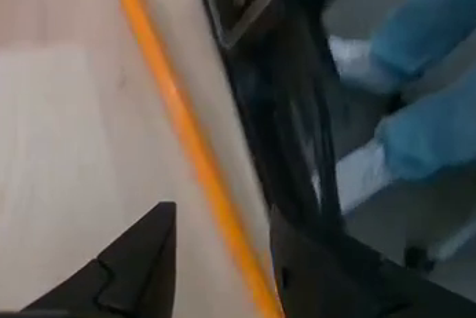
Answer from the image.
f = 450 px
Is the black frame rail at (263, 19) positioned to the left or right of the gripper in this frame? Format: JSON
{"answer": "right"}
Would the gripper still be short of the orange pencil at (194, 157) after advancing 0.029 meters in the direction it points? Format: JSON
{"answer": true}
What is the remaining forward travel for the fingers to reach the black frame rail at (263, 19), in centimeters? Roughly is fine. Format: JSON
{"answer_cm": 5}
